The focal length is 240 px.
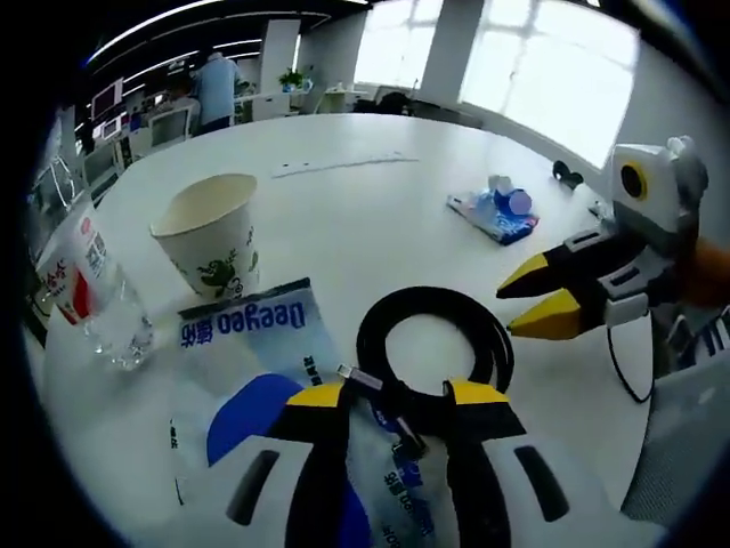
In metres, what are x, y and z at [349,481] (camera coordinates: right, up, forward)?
(-0.019, -0.101, 0.090)

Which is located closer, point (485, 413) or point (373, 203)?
point (485, 413)

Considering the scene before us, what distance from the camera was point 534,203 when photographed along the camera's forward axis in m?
0.428

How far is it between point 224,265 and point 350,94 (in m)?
3.324

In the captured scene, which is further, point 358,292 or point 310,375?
point 358,292

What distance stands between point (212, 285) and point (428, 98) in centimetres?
327.8

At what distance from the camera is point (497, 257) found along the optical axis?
9.95 inches

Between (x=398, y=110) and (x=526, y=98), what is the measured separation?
135.4cm

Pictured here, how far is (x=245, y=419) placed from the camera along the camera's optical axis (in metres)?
0.096

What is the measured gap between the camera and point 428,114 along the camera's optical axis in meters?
2.195

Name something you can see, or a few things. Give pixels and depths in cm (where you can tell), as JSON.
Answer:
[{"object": "counter", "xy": [376, 228], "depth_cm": 24.6}, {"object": "Deeyeo wipes pack", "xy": [257, 354], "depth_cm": 12.5}, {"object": "black coiled cable", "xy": [432, 352]}]

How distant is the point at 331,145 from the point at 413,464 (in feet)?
1.705

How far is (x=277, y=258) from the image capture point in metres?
0.193

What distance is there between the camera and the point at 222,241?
11.0cm

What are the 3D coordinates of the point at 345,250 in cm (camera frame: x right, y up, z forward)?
(-3.9, 2.8, 21.5)

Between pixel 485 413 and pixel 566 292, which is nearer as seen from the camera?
pixel 485 413

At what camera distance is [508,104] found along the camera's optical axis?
5.772ft

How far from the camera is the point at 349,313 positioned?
0.555 feet
